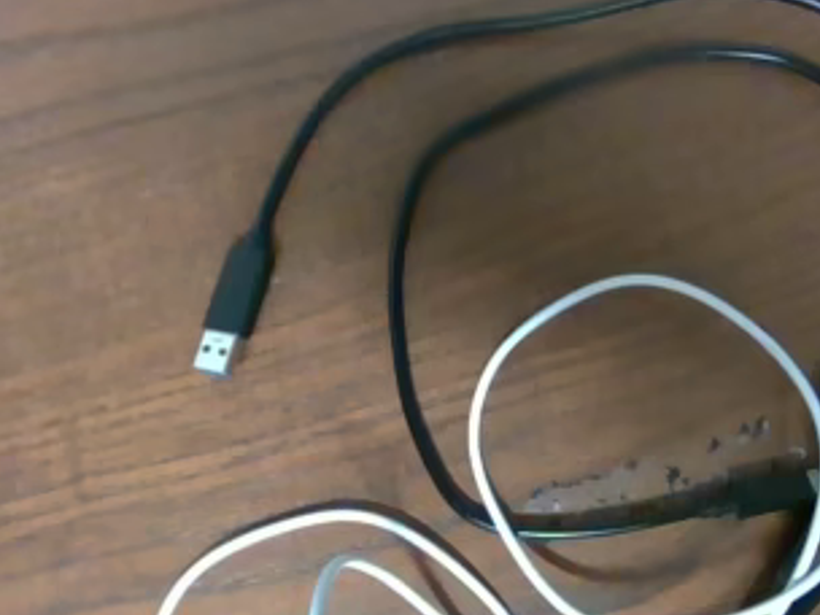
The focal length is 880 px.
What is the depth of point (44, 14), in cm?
28.8
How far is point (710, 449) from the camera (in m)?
0.255
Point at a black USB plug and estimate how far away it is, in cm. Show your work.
Position in the image: (233, 311)
Opposite edges: (212, 374), (258, 236)
Size in the image = sqrt((258 - 212)^2 + (374 - 236)^2) = 145 px
Physical size: about 4.5 cm
Depth = focal length * physical size / size in the image = 880 * 4.5 / 145 = 27.3 cm
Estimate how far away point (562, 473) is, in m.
0.257
